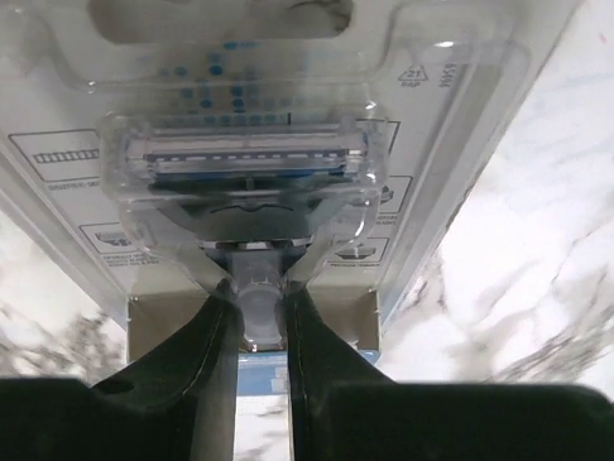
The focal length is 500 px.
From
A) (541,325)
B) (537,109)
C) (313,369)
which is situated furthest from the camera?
(541,325)

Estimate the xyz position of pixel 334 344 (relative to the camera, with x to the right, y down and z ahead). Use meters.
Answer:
(0.005, 0.021, 0.094)

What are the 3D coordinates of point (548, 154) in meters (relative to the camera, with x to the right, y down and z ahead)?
(0.074, -0.023, 0.153)

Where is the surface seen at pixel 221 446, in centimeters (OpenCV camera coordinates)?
(-1.6, 4.0, 9.1)

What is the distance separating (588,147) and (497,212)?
1.34 inches

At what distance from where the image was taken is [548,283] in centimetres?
20.7

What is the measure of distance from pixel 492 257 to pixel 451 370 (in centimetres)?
9.8

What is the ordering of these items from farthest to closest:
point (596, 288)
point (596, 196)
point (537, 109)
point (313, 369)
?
point (596, 288) > point (596, 196) > point (537, 109) > point (313, 369)

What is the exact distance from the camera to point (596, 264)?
0.199m

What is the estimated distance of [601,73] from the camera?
0.434ft

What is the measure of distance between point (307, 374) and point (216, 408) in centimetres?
1.9

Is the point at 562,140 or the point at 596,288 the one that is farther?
the point at 596,288

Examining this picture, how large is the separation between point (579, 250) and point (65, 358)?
0.745 ft

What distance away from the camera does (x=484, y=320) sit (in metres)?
0.227

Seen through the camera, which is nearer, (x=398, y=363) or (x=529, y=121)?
(x=529, y=121)

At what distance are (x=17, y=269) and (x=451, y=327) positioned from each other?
0.601ft

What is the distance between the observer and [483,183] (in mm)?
160

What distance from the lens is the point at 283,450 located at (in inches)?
13.68

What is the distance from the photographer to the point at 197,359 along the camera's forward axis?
0.085 m

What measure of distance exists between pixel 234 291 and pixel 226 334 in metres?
0.026

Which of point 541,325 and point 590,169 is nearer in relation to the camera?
point 590,169

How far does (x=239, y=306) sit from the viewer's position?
0.413 feet

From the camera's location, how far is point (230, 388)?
105 millimetres
